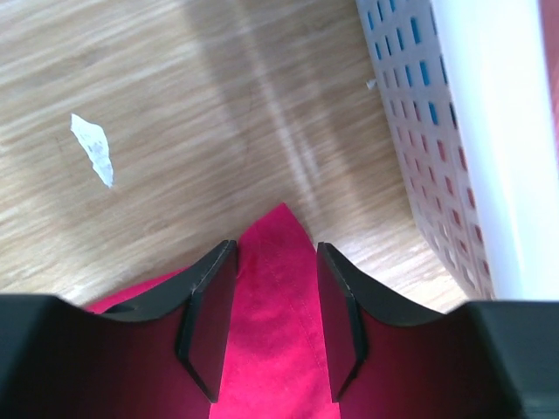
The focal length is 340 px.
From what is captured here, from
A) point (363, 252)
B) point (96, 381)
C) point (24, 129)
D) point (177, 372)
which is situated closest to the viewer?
point (96, 381)

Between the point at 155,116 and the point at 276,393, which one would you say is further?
the point at 276,393

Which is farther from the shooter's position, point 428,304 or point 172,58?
point 428,304

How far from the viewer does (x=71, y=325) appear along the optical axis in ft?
0.13

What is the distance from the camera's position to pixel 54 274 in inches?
5.51

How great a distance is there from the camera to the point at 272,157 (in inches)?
5.80

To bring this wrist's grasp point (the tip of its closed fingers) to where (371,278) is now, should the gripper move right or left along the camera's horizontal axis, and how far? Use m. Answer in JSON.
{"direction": "right", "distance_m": 0.029}

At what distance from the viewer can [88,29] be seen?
12.3cm

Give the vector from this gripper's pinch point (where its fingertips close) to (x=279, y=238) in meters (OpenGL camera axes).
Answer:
(0.002, 0.005, -0.004)

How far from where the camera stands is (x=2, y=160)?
0.417ft

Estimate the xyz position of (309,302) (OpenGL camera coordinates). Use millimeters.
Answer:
(14, -45, -163)

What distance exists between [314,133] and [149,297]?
3.82 inches

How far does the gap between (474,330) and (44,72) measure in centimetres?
15.2

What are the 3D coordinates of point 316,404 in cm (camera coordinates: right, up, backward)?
(1.8, -10.1, -17.5)

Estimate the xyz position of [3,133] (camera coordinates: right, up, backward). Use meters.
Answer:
(-0.103, 0.028, -0.125)

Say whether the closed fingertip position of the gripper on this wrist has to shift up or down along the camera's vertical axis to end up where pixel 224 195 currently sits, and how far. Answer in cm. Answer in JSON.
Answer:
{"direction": "up", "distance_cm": 2.4}

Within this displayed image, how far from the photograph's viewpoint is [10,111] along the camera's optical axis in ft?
0.41

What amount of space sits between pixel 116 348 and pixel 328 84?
5.06 inches

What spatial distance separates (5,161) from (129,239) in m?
0.05

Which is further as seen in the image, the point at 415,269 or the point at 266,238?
the point at 415,269

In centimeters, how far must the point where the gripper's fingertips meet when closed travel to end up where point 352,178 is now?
4.8

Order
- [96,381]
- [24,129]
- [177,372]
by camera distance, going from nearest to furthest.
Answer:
[96,381]
[177,372]
[24,129]

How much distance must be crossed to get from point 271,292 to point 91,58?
0.12m

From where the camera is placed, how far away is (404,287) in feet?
0.58

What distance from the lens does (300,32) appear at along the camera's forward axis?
0.453ft

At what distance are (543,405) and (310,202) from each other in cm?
12.8

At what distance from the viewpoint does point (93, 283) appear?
5.67 inches
